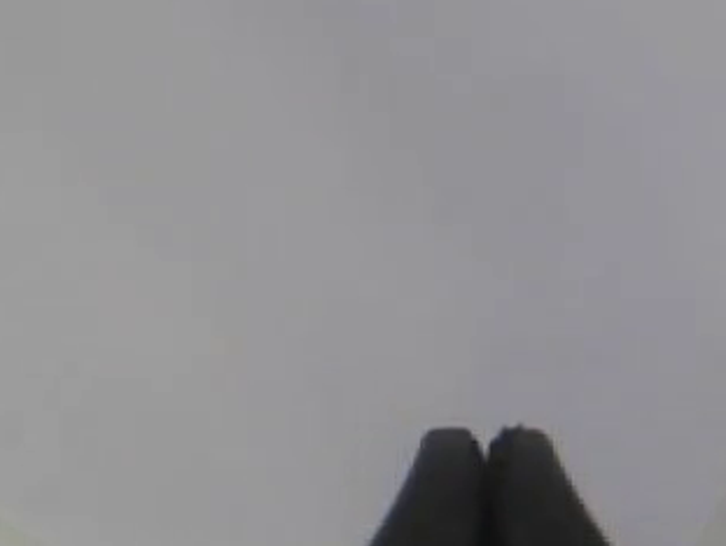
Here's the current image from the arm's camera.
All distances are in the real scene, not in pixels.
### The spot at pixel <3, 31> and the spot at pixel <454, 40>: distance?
7.7 cm

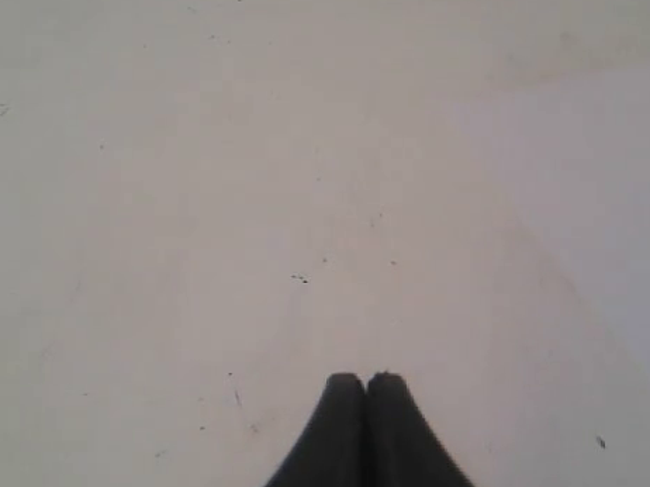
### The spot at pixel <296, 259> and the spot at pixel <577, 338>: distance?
13.2 cm

